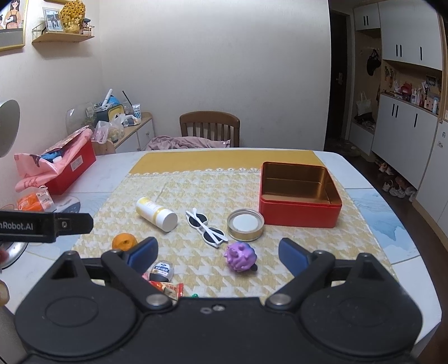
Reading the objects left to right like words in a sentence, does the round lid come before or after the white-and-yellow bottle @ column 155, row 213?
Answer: After.
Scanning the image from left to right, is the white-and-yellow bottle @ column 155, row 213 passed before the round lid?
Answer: Yes.
